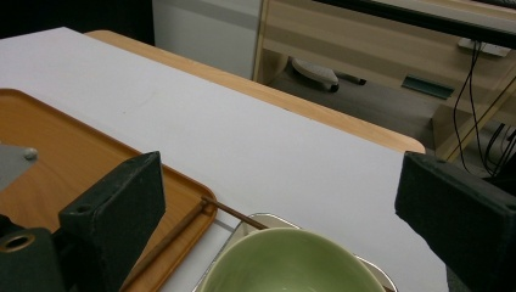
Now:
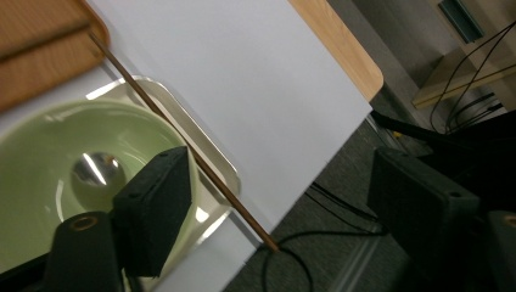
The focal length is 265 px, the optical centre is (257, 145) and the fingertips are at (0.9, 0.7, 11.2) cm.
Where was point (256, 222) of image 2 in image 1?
out of view
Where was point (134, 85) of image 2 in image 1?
[250, 222]
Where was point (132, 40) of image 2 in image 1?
[227, 192]
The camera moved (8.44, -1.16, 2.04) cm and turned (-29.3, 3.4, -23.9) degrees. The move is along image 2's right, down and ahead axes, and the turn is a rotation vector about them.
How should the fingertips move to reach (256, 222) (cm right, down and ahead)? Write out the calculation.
In image 1: out of view, so can't triangulate
Estimated depth ≈ 23.6 cm
Right of the camera = (x - centre x) · depth / focal length = (256 - 257) · 23.6 / 265 = -0.1 cm
Down from the camera = (y - centre y) · depth / focal length = (222 - 145) · 23.6 / 265 = 6.9 cm
From the fingertips = (right, down, depth) - fingertips = (-0.1, 6.9, 23.6) - (0.9, 0.7, 11.2) = (-1.0, 6.2, 12.4) cm
Between the fingers? no
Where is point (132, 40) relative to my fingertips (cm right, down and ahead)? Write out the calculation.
In image 1: (227, 192)
Lens distortion: small
Without the rotation = (227, 192) rotated by (29.3, -3.4, 23.9) degrees = (221, 35)
Parallax in x = 221 - 132 = 89 px
Pixels from centre = 221 - 257 = -36 px
Depth = (focal length · move right - pixels from centre · move ahead) / parallax = (265 · 8.44 - (-36) · 2.04) / 89 = (2236.6 - (-73.44)) / 89 = 2310.04 / 89 = 26.0 cm
Right of the camera ≈ -12.4 cm
Down from the camera ≈ -10.4 cm
From the fingertips = (right, down, depth) - fingertips = (-12.4, -10.4, 26.0) - (0.9, 0.7, 11.2) = (-13.3, -11.1, 14.8) cm
Between the fingers? no
